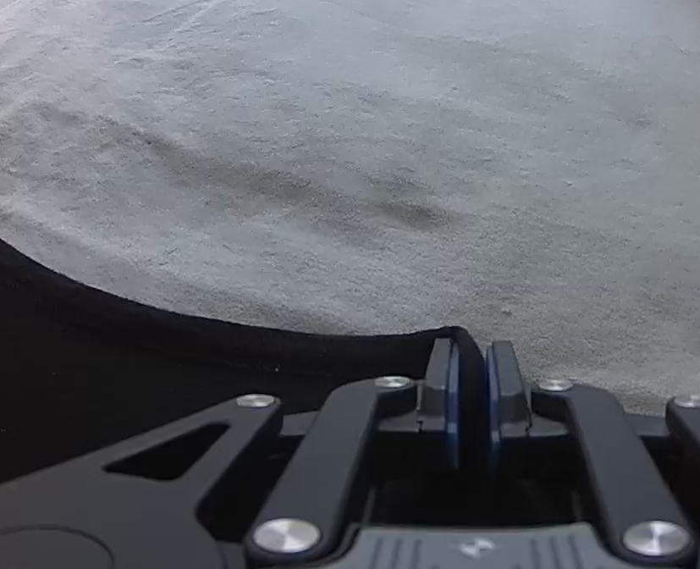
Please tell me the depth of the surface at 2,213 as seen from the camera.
~8.3 in.
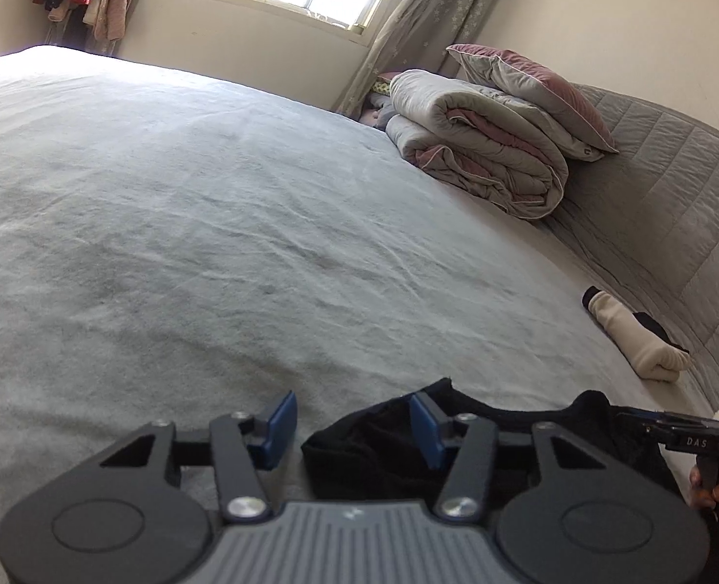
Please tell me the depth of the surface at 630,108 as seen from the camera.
~35.3 in.
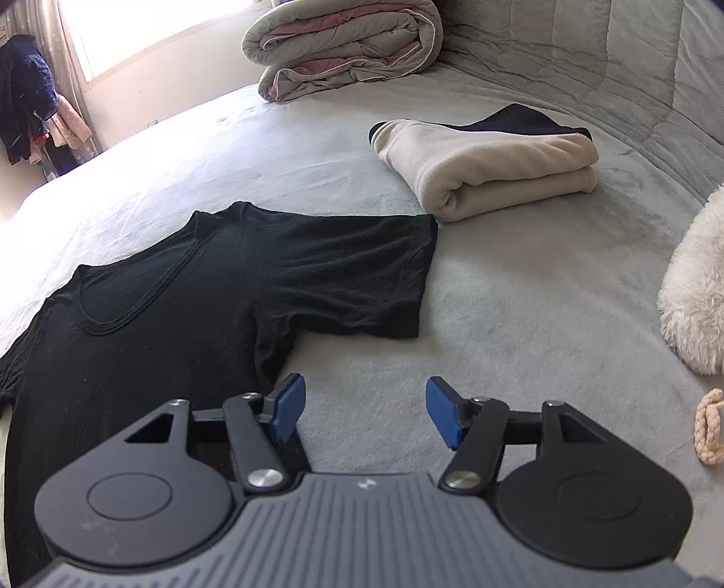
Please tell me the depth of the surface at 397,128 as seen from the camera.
~13.2 in.
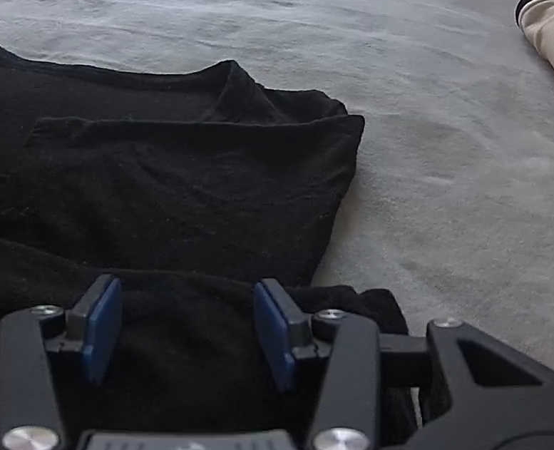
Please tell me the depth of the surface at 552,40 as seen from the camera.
~14.7 in.
